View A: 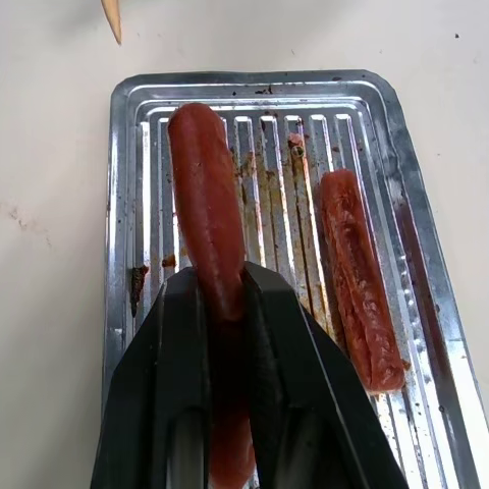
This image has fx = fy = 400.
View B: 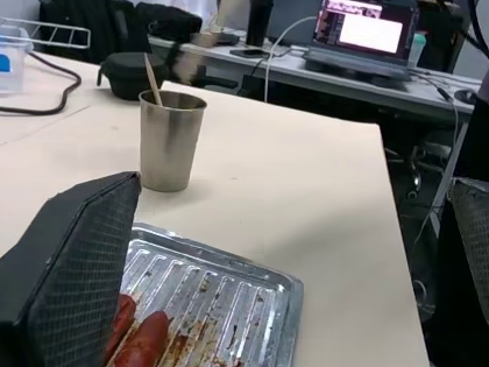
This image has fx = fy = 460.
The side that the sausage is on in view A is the right.
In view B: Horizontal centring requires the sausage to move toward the right.
